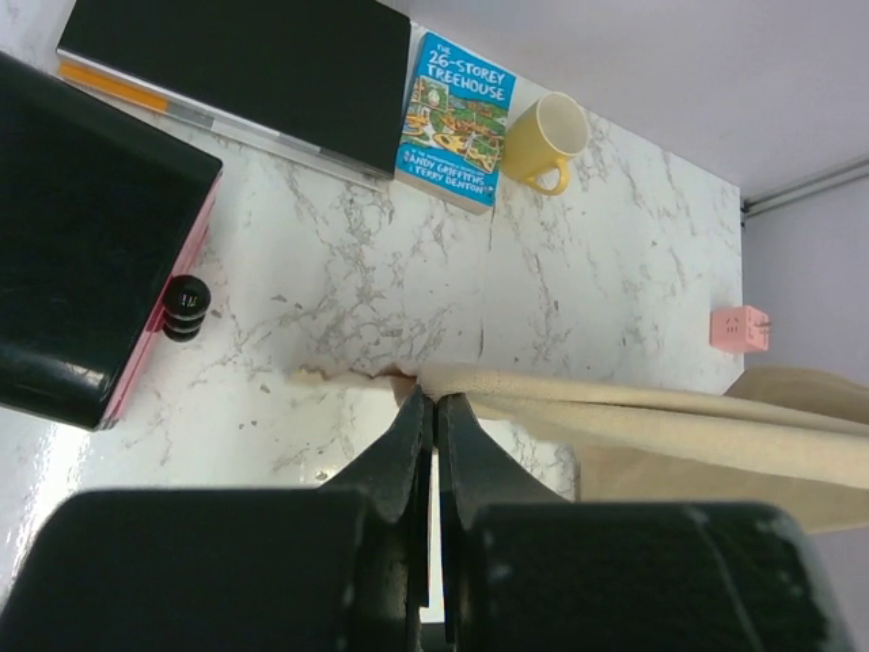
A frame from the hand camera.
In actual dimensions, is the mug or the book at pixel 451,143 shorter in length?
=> the mug
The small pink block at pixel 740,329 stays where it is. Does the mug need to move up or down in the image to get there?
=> down
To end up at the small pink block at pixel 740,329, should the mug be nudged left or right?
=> right
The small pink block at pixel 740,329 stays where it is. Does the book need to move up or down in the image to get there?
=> down
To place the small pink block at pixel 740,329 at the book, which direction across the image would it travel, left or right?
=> left
